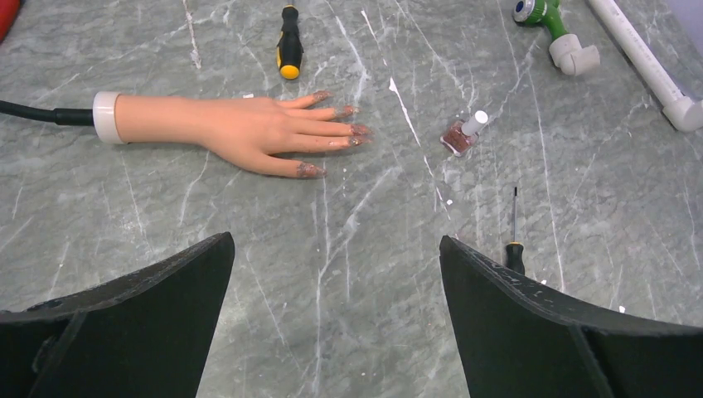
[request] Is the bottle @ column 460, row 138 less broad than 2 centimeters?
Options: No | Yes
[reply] No
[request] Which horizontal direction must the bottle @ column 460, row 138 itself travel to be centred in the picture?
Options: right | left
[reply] left
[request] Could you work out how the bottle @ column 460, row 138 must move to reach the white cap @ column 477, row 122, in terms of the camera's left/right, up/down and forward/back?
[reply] Right: 0.4 centimeters; up: 1.0 centimeters; back: 4.4 centimeters
